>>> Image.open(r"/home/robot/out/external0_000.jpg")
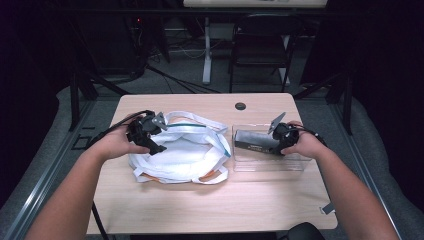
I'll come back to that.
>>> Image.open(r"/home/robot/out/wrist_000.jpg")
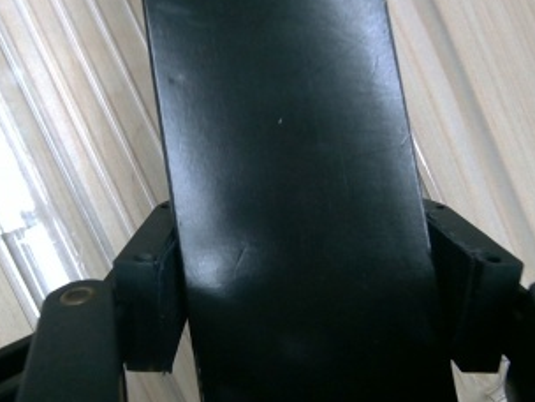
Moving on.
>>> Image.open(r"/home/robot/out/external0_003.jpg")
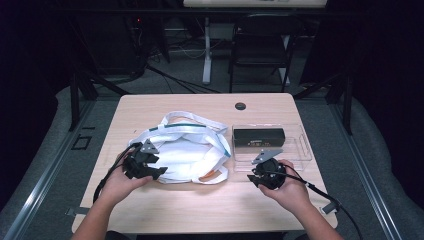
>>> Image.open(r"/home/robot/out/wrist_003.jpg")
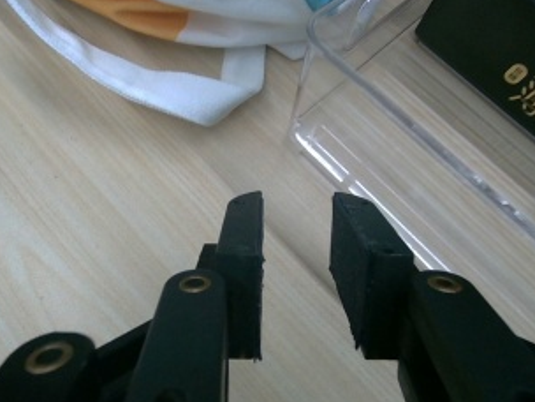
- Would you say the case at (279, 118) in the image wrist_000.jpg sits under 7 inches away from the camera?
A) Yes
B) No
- A)
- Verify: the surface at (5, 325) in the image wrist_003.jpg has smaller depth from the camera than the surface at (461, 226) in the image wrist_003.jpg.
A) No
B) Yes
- B)
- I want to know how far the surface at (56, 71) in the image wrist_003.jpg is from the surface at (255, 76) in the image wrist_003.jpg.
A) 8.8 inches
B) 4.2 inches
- B)
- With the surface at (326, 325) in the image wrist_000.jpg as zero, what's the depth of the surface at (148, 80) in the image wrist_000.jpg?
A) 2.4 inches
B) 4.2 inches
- A)
